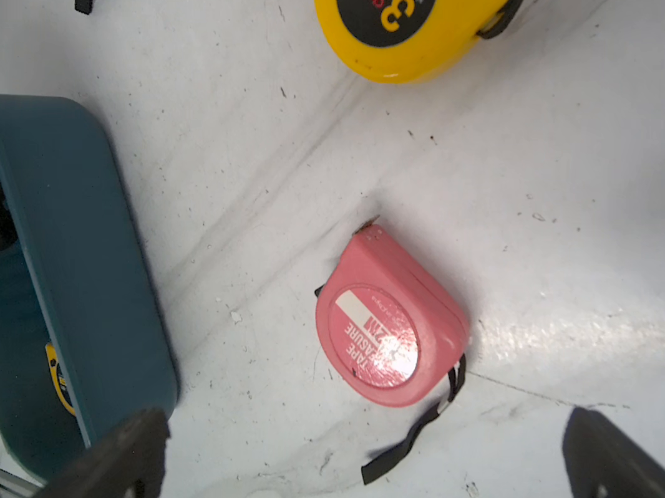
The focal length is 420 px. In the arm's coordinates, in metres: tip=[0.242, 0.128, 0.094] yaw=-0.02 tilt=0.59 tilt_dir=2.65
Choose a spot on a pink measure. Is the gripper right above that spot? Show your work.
Pink measure: at (389, 318)
Going straight down, the gripper lands at: (475, 291)
Offset right in the image ≈ -0.028 m
Offset up in the image ≈ -0.010 m
Image right, in the arm's axes = (cos(yaw), sin(yaw)) = (cos(-0.02), sin(-0.02)) = (1.000, -0.020)
Image up, in the arm's axes = (-sin(yaw), cos(yaw)) = (0.020, 1.000)
Move = offset right × image right + offset up × image up = -0.028 × (1.000, -0.020) + (-0.010) × (0.020, 1.000) = (-0.028, -0.009) m
New position = tip + move = (0.242, 0.128) + (-0.028, -0.009) = (0.214, 0.119) m
Length of the move = √((-0.028)² + (-0.009)²) = 0.029 m
Lined up (within 0.02 m)? 0.029 ≥ 0.02, so no
